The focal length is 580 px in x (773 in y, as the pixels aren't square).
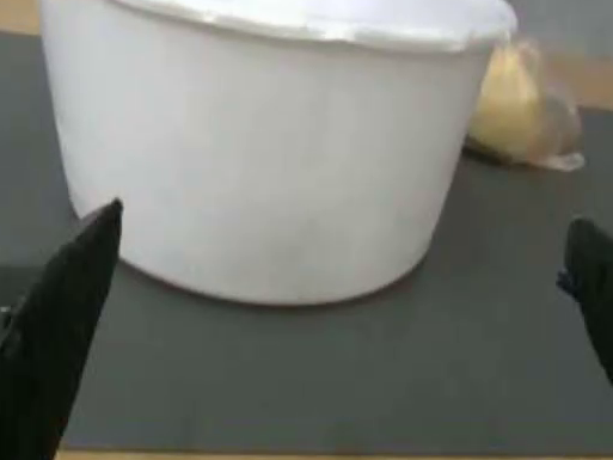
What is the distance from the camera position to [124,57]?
0.628 feet

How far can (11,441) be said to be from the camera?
8.3 cm

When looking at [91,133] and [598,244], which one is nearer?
[598,244]

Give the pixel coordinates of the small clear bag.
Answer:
[522, 109]

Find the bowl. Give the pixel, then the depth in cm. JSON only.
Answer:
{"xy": [250, 117], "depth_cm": 18.8}

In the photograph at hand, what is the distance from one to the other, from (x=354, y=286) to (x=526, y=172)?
0.216m

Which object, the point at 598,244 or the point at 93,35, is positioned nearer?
the point at 598,244

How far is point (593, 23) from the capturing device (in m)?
3.239

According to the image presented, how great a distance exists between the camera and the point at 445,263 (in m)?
0.282

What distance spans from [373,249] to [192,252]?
2.79 inches

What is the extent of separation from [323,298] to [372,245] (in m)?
0.025

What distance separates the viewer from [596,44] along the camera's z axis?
325.4 centimetres

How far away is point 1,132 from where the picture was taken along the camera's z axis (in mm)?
318

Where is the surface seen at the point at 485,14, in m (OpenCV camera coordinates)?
(0.088, -0.079, 0.284)

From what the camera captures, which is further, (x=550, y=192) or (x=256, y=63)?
(x=550, y=192)

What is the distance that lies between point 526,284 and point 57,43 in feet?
0.722

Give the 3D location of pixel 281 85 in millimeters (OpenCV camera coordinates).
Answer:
(-8, -34, 183)

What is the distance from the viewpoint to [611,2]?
126.31 inches

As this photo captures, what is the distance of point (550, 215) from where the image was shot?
348 millimetres
